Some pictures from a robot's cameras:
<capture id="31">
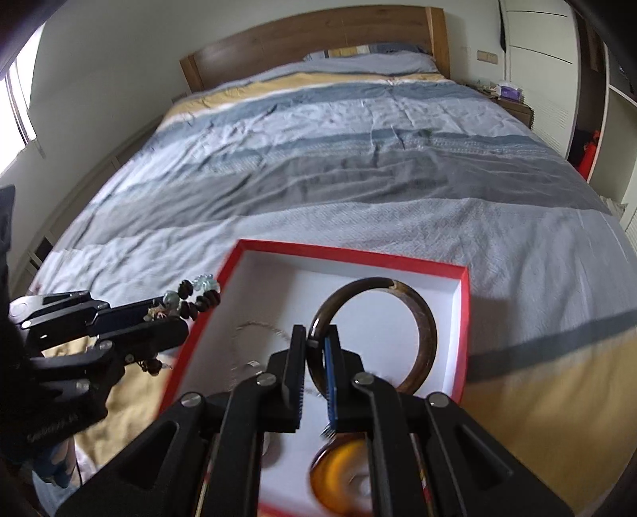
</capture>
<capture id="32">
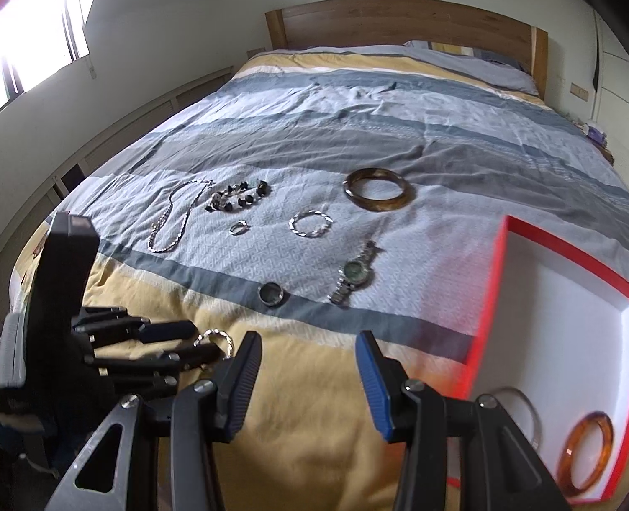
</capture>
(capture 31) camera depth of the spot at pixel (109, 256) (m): 0.359
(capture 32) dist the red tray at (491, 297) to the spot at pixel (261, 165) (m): 0.333
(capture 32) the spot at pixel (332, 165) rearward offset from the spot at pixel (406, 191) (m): 0.055
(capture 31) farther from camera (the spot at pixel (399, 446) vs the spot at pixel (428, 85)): spot at pixel (428, 85)
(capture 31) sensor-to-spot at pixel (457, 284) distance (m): 0.171
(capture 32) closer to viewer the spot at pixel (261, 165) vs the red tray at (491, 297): red tray at (491, 297)
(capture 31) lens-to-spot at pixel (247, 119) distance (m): 0.708
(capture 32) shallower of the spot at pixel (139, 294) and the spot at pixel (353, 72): spot at pixel (139, 294)
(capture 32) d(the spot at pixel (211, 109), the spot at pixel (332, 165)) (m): 0.673
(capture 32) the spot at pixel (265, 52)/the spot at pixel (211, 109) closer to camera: spot at pixel (211, 109)
